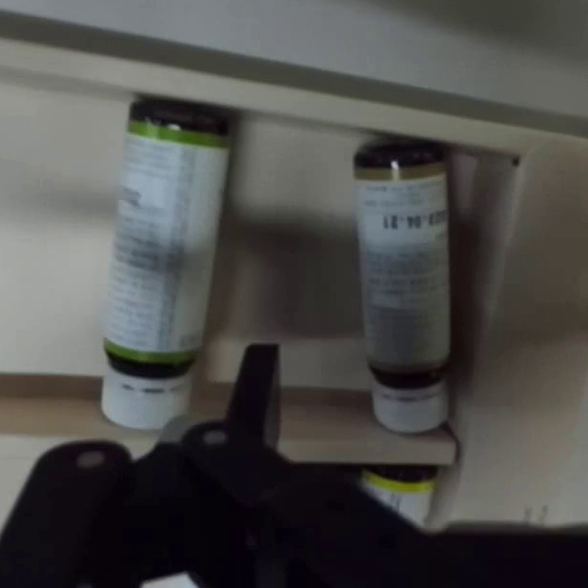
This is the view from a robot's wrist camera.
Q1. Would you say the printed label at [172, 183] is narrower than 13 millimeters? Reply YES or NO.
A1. NO

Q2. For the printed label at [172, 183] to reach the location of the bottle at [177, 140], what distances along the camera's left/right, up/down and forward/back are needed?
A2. 2 millimeters right, 9 millimeters up and 4 millimeters back

